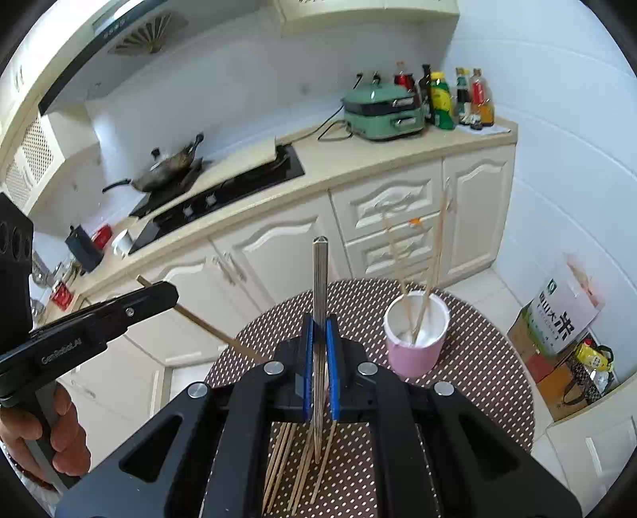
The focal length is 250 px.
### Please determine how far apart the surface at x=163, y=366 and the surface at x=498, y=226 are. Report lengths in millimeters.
1982 mm

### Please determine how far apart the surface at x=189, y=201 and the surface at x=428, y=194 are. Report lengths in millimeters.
825 mm

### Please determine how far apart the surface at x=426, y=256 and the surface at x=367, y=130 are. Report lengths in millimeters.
550 mm

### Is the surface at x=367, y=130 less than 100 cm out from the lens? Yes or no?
yes

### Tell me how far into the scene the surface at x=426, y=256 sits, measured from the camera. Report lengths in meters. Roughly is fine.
0.95 m

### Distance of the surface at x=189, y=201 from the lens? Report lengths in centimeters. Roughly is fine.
76 cm

